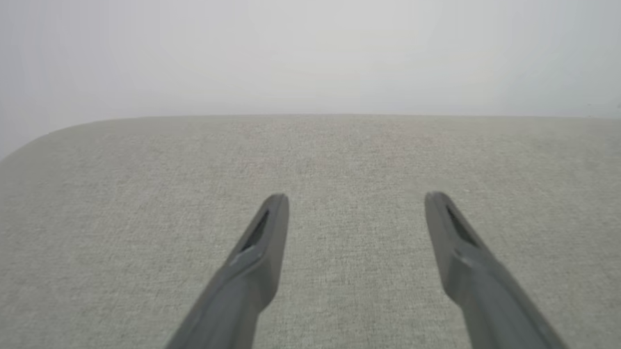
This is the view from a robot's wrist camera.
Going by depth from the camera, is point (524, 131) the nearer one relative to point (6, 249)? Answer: No
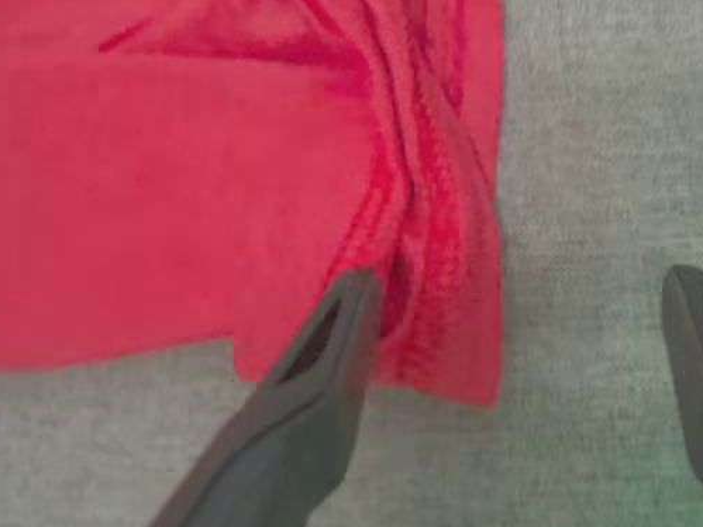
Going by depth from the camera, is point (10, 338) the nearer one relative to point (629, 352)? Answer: No
